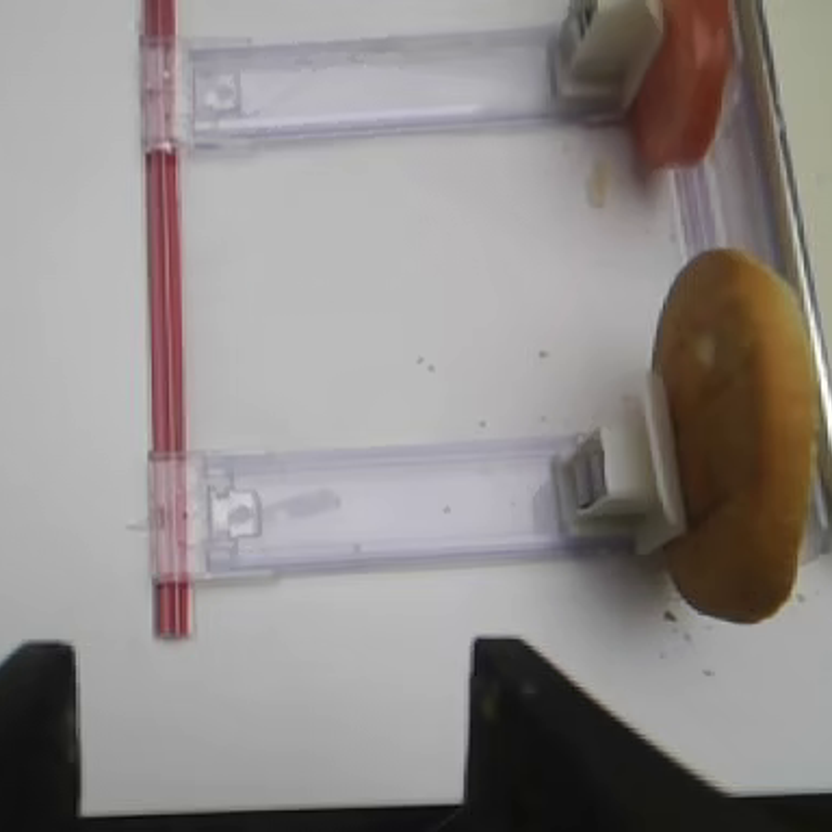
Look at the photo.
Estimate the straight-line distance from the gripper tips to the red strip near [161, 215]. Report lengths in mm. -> around 246 millimetres
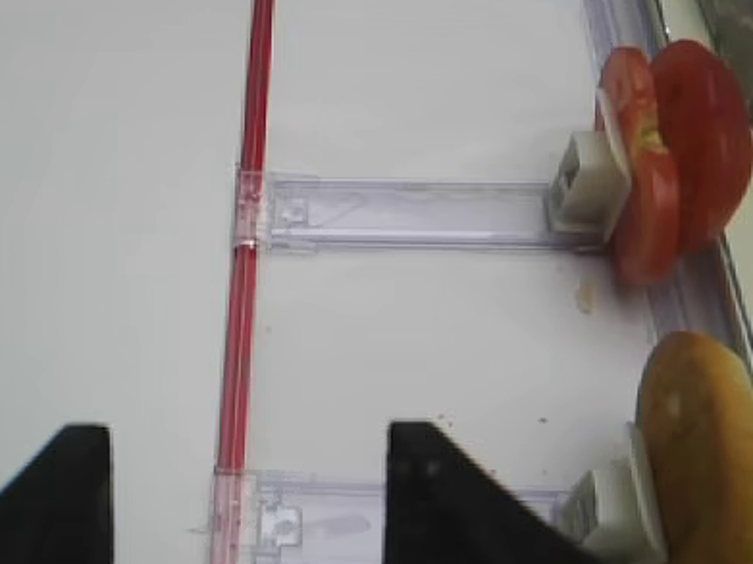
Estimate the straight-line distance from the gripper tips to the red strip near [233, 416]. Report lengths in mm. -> around 238 millimetres
